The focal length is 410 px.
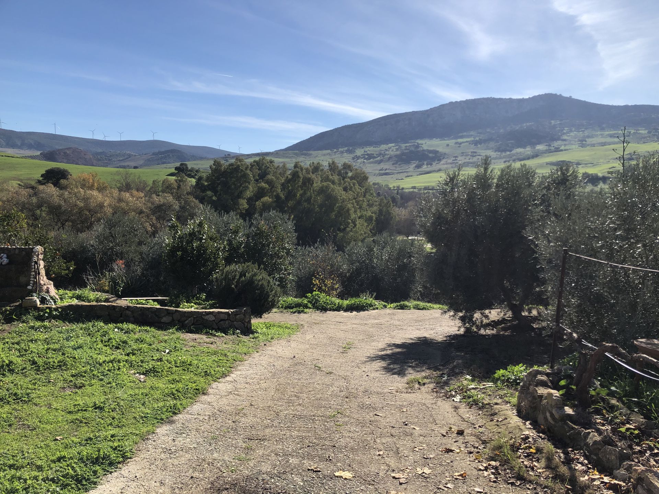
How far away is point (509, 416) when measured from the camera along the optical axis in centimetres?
530

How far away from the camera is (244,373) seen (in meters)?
7.46

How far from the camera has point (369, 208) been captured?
55125mm

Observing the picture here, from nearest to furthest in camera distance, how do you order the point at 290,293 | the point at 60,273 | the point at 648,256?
the point at 648,256 < the point at 60,273 < the point at 290,293

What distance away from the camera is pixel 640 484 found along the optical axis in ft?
10.9

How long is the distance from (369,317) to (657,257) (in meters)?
10.4

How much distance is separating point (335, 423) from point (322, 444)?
0.65 metres

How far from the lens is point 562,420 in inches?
178

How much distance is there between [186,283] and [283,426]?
9351 mm

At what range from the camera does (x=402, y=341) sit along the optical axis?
12.1m

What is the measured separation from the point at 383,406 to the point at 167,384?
134 inches

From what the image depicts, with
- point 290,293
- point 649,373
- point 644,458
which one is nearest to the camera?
point 644,458

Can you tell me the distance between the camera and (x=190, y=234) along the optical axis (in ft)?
44.5

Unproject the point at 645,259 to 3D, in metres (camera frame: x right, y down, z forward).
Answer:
(5.12, 0.20, 6.57)

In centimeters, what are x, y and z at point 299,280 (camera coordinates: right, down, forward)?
(-181, 206, 2467)

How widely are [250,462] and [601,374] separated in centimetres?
506

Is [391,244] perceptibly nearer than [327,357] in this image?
No

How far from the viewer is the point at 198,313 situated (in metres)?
10.1

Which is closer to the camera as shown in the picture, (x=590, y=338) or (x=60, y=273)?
(x=590, y=338)

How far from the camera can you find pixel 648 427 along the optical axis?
4.27 m

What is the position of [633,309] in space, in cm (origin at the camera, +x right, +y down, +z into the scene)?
(480, 99, 641)

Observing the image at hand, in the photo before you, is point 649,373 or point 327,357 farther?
point 327,357

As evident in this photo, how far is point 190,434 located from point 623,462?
457cm
